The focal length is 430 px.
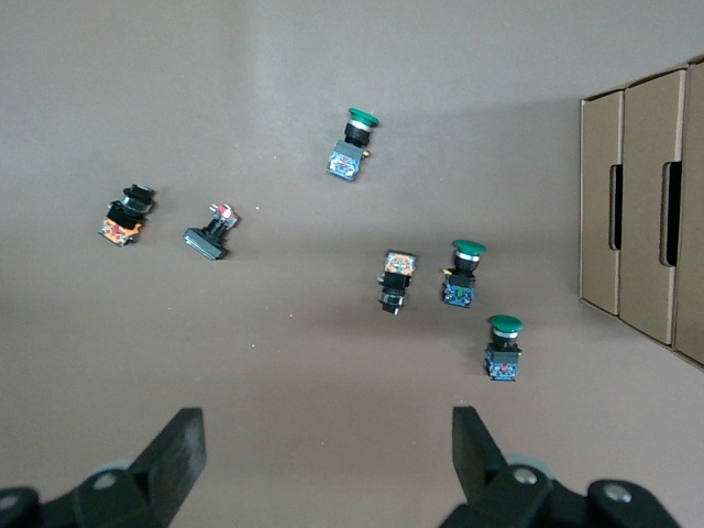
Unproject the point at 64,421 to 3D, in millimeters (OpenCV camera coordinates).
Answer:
(-418, 225, 606)

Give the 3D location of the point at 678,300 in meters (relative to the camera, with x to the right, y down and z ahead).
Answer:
(0.275, 0.030, 0.359)

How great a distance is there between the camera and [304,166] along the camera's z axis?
0.52m

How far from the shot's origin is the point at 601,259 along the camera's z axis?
0.48 meters

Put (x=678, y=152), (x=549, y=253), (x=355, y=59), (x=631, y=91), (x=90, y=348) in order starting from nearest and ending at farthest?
(x=678, y=152) → (x=631, y=91) → (x=355, y=59) → (x=549, y=253) → (x=90, y=348)

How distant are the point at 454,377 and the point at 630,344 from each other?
0.23 metres

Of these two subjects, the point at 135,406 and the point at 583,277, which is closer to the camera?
the point at 583,277

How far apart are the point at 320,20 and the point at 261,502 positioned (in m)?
0.65

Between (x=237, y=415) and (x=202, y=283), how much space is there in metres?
0.19

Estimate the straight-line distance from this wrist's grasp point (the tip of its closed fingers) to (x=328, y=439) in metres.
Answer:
0.47

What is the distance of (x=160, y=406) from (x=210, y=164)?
0.34 metres

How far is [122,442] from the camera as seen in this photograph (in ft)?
2.00

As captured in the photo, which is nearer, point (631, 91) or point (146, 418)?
point (631, 91)

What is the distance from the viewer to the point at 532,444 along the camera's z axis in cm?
58.1

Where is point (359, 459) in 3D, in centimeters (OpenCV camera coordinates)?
(0.6, 27.3, 59.7)

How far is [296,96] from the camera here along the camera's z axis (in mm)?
507

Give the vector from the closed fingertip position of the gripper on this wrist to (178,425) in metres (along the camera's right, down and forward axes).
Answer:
(-0.045, -0.009, -0.029)

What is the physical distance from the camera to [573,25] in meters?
0.48

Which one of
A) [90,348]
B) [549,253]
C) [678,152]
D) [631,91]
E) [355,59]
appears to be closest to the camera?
[678,152]

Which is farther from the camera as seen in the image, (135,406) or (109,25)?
(135,406)

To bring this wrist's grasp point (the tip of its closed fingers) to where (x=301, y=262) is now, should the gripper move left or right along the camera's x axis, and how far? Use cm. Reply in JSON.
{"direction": "left", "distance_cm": 5.7}

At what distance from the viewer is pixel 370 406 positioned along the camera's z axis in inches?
22.87

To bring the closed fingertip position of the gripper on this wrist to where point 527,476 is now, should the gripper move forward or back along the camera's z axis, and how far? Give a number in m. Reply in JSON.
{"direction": "back", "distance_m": 0.061}

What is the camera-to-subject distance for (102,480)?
4.12 inches

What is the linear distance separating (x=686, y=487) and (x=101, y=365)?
82.7 cm

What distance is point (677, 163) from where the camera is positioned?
0.36 metres

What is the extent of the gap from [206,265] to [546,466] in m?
0.54
